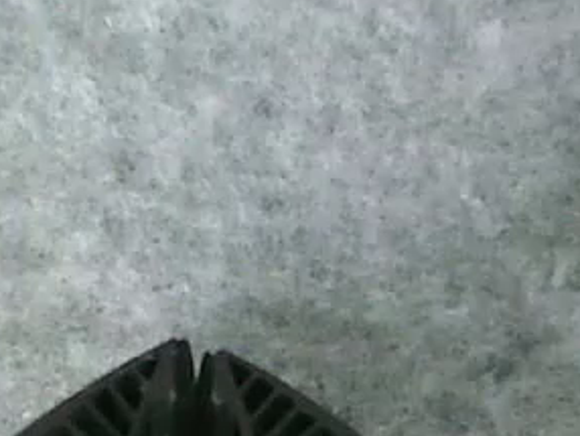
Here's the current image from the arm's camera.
Find the real distance, not the image one, between pixel column 112, row 65 and pixel column 495, row 303. Answer in inches. Round it. Answer in a sentence.
Answer:
The direct distance between pixel column 112, row 65 and pixel column 495, row 303 works out to 3 in.
Tell me the distance from the viewpoint to pixel column 495, row 303. Answer in inches. Round it. Answer in a sentence.
Answer:
Pixel column 495, row 303 lies at roughly 6 in from the camera.
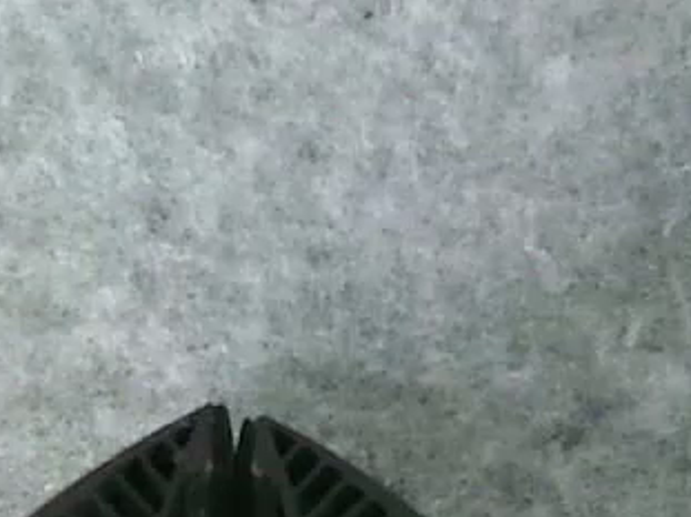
Find the real distance, not the image one, between pixel column 641, row 96 and pixel column 1, row 67. Answer in inches. Round it. Answer in a sentence.
Answer:
The direct distance between pixel column 641, row 96 and pixel column 1, row 67 works out to 4 in.
Tell me the distance from the viewpoint to pixel column 403, row 143. Answer in inches. Round it. Answer in a sentence.
Answer:
Pixel column 403, row 143 lies at roughly 6 in from the camera.
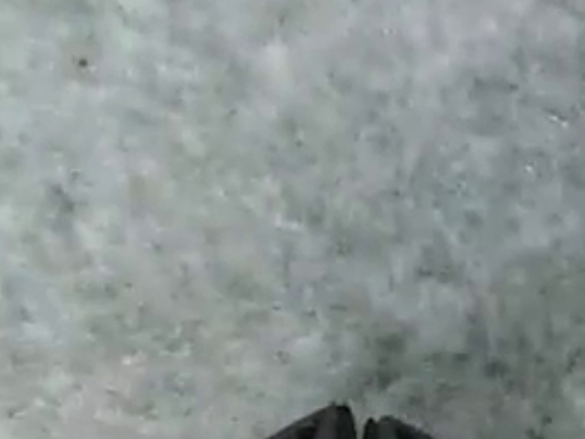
Find the real distance, not the image one, between pixel column 62, row 301 and pixel column 232, row 194. Answer in inches. Round it. Answer in a sentence.
Answer:
The direct distance between pixel column 62, row 301 and pixel column 232, row 194 works out to 1 in.
Tell me the distance from the viewpoint to pixel column 62, row 301. Answer in inches. Round it. Answer in a sentence.
Answer:
Pixel column 62, row 301 lies at roughly 6 in from the camera.
